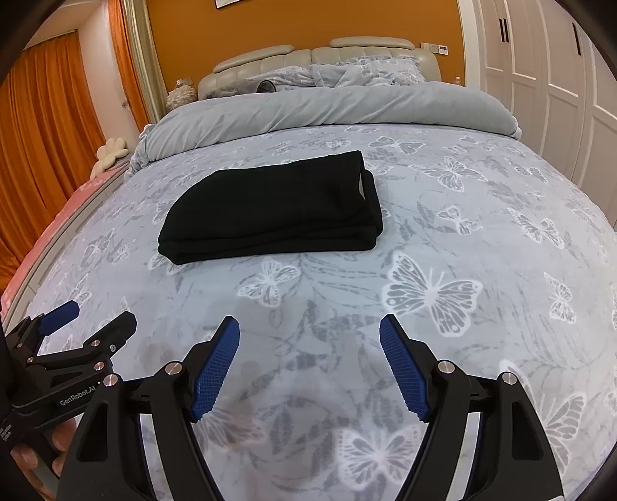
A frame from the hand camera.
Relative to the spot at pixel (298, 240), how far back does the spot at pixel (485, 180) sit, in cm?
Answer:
The offset in depth of the spot at pixel (485, 180) relative to the spot at pixel (298, 240) is 7.7 centimetres.
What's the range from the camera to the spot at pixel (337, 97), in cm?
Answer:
Looking through the camera, the spot at pixel (337, 97) is about 71.0 centimetres away.
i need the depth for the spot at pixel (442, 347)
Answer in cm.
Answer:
The depth of the spot at pixel (442, 347) is 18.2 centimetres.
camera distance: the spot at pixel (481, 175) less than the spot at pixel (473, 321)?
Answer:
No
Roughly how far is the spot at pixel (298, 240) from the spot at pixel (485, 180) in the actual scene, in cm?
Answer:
The real-world distance between the spot at pixel (298, 240) and the spot at pixel (485, 180) is approximately 40.1 centimetres.
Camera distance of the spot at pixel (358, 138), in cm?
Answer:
From the look of it, the spot at pixel (358, 138) is 60.1 centimetres from the camera.
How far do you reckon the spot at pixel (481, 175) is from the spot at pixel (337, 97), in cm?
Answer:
The 3D distance between the spot at pixel (481, 175) and the spot at pixel (337, 97) comes to 58.1 centimetres.
